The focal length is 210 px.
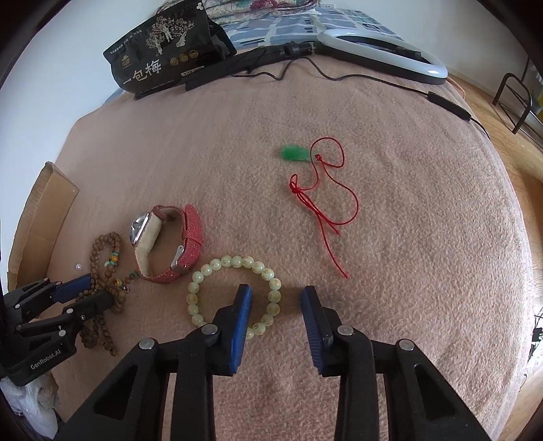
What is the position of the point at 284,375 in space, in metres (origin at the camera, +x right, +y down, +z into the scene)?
(0.007, 0.084, 0.106)

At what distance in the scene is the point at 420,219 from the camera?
0.409 ft

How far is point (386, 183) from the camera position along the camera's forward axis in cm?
13.9

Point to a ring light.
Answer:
[383,51]

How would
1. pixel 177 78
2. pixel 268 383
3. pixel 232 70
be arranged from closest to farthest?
pixel 268 383 < pixel 232 70 < pixel 177 78

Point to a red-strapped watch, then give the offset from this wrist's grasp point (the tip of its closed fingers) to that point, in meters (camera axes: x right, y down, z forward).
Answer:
(163, 244), offset (-0.089, -0.029, 0.022)

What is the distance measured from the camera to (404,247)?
12.1cm

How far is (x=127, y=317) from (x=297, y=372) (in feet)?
0.462

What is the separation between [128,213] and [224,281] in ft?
0.435

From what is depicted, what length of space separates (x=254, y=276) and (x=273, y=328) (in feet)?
0.114

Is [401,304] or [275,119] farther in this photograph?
[275,119]

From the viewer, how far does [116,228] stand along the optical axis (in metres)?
0.171

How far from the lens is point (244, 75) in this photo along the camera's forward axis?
0.240m

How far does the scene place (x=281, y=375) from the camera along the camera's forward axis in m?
0.106

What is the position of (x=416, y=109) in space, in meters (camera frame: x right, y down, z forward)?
(0.168, -0.147, 0.167)

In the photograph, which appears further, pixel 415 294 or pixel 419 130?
pixel 419 130

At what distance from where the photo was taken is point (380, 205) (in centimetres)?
13.4

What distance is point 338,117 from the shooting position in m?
0.174

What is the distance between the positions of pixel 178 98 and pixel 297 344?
35.1 cm

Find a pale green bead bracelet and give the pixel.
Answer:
[217, 267]

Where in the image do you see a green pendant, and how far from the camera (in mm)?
(291, 152), 162 mm
